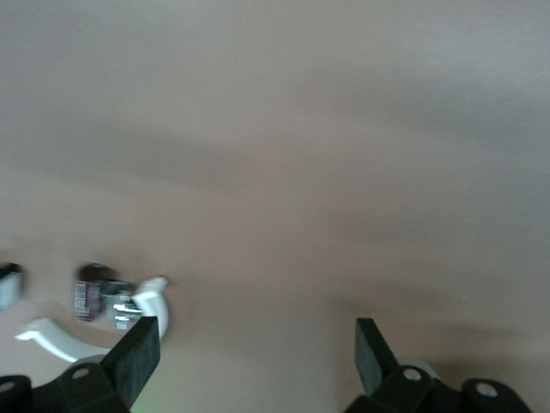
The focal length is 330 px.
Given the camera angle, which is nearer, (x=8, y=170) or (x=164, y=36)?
(x=164, y=36)

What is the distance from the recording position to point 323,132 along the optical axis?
11.11 inches

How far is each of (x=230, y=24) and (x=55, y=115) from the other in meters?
0.17

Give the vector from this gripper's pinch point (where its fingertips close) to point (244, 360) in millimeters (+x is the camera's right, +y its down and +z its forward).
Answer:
(-31, 127, 252)

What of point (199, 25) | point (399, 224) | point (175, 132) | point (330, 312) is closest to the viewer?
point (199, 25)

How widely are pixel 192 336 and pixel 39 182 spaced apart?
0.775ft

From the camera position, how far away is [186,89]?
0.897 ft

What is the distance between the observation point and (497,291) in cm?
34.5

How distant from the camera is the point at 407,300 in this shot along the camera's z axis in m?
0.36

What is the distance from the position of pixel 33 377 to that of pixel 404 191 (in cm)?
54.0

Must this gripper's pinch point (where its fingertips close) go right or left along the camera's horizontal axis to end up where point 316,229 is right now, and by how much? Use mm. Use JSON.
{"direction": "right", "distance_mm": 48}

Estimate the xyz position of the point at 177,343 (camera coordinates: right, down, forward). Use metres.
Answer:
(-0.124, 0.165, 0.410)

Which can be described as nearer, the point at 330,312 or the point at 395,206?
the point at 395,206

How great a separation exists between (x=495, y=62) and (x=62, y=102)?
35.3 centimetres

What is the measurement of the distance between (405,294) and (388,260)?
0.163ft

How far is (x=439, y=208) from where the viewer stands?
30.7cm

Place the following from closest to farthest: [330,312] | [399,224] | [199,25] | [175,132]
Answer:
[199,25]
[175,132]
[399,224]
[330,312]

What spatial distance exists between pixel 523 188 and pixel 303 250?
0.677ft

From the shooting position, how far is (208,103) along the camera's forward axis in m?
0.28

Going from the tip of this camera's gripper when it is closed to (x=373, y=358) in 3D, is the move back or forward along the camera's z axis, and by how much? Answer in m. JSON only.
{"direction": "back", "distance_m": 0.046}

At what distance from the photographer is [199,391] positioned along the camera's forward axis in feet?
1.48

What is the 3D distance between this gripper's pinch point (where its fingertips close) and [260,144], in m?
0.17

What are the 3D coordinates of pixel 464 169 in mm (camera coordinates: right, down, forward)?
(163, -36, 289)

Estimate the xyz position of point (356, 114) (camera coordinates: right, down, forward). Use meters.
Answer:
(0.065, -0.079, 0.274)

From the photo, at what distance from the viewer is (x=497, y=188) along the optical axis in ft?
0.97

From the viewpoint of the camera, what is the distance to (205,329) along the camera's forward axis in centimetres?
39.6
